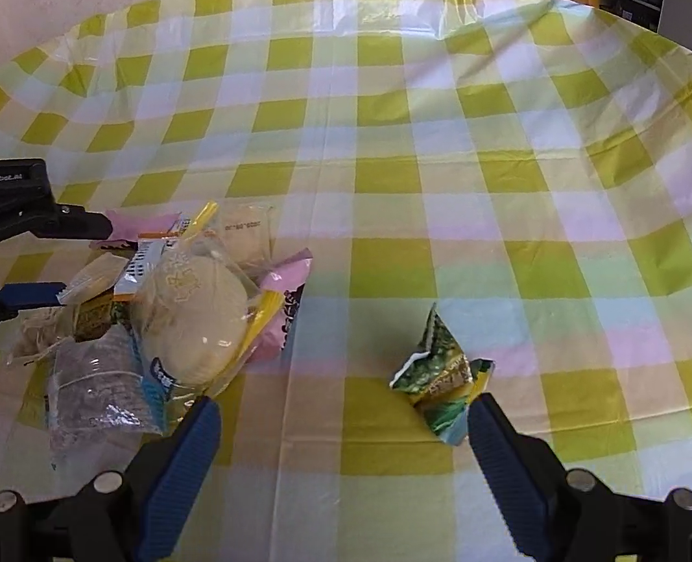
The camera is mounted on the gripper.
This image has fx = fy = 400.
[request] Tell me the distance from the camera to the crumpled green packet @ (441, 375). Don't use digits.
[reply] eighteen centimetres
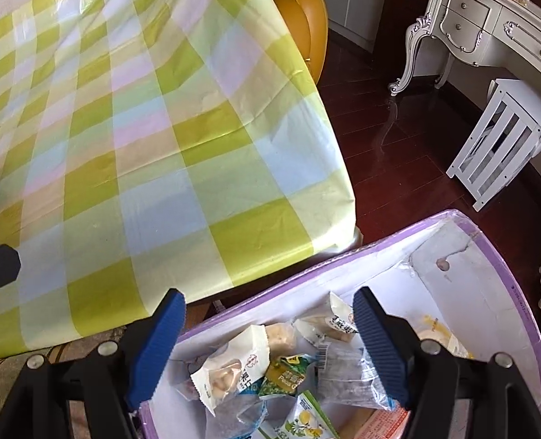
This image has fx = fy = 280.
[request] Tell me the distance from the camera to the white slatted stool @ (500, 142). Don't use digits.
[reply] seventy-four centimetres
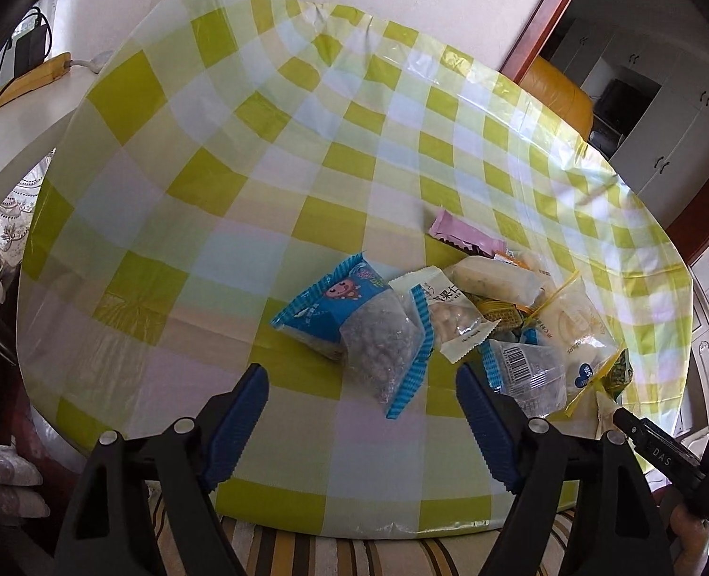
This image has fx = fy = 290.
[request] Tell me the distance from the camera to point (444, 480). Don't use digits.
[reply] fifteen centimetres
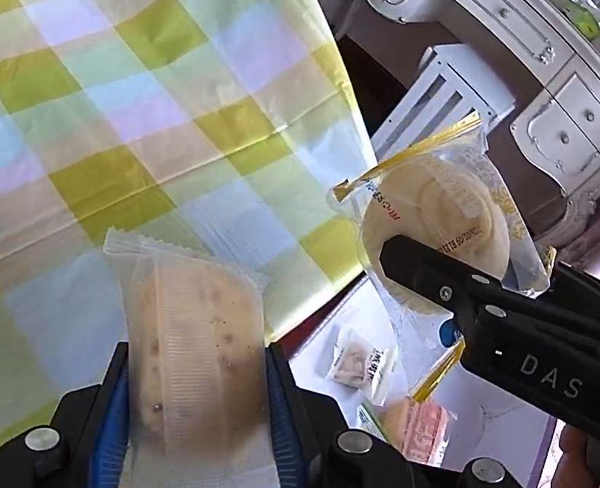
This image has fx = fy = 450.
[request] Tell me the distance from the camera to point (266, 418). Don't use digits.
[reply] eleven centimetres
